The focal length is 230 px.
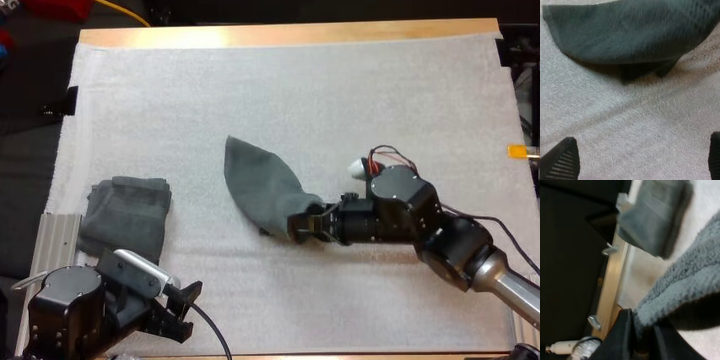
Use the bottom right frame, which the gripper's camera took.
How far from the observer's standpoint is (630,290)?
1.826 ft

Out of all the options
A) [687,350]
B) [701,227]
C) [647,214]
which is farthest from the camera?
[647,214]

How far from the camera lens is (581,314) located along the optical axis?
1.29 meters

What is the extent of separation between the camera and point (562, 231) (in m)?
1.09

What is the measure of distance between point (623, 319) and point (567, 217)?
3.491 ft

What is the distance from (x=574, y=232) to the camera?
3.666 feet

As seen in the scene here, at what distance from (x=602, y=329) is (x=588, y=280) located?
63.8 cm

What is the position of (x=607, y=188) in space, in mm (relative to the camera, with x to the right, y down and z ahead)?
(-107, -399, 1131)

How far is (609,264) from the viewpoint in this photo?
0.64 metres

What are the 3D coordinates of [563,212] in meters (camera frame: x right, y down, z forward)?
(-0.306, -0.267, 1.069)

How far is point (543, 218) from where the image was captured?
40.94 inches

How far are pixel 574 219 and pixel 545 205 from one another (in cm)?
14.2

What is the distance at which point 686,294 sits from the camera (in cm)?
9.2

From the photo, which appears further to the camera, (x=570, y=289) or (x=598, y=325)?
(x=570, y=289)

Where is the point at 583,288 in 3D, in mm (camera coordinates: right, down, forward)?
(-254, 101, 1245)

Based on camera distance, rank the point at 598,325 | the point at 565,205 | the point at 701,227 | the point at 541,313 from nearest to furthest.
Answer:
the point at 701,227, the point at 598,325, the point at 565,205, the point at 541,313

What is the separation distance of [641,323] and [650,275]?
398 mm

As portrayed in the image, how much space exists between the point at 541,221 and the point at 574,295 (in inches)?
16.49

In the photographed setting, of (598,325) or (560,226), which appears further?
(560,226)

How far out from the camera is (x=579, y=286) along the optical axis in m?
1.23

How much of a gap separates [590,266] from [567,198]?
1.176 ft

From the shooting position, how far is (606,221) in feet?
3.06

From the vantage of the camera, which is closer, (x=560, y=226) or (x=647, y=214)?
(x=647, y=214)
